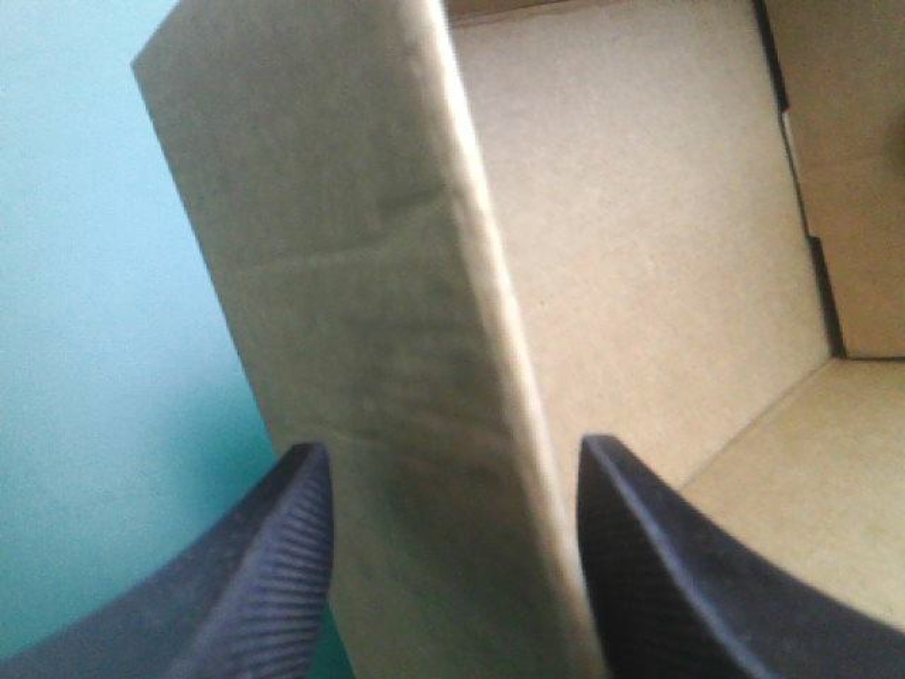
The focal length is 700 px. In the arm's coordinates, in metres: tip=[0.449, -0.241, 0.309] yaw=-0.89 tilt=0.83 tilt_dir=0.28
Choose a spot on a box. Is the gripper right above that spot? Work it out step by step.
Box: at (545, 161)
Spot straight below the gripper: (456, 488)
Error right in the picture: about 0.055 m
Error up in the picture: about 0.110 m
Picture right, in the arm's axes = (cos(yaw), sin(yaw)) = (cos(-0.89), sin(-0.89)) = (0.629, -0.777)
Picture up, in the arm's axes = (-sin(yaw), cos(yaw)) = (0.777, 0.629)
Move = error right * picture right + error up * picture up = 0.055 * (0.629, -0.777) + 0.110 * (0.777, 0.629) = (0.120, 0.026) m
New position = tip + move = (0.449, -0.241) + (0.120, 0.026) = (0.569, -0.215) m
Distance to move = sqrt(0.120^2 + 0.026^2) = 0.123 m
Lined up (within 0.02 m)? 0.123 >= 0.02, so no
